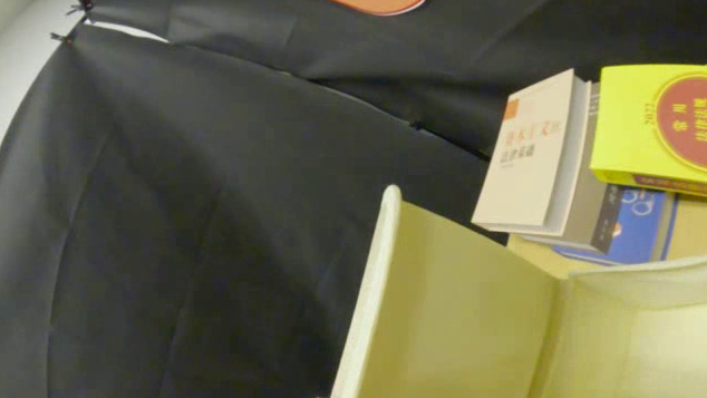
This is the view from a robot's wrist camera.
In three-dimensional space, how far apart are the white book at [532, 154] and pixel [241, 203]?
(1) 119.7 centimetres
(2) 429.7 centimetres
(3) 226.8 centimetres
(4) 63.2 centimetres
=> 4
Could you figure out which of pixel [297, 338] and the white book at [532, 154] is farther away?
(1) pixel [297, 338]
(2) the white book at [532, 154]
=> 1
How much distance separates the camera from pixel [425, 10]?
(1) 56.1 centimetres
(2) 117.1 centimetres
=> 1
